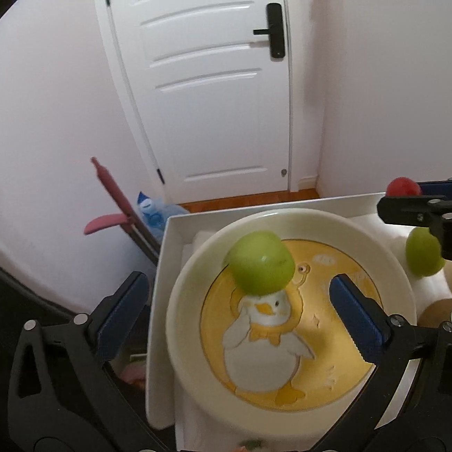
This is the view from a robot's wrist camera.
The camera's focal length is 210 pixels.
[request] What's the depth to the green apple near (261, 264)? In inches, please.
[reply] 5.9 in
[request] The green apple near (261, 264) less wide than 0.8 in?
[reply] no
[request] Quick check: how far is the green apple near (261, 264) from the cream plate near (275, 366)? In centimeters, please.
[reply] 8.4 cm
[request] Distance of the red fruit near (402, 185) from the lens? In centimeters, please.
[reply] 11.6 cm
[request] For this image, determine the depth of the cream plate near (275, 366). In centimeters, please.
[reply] 13.2 cm
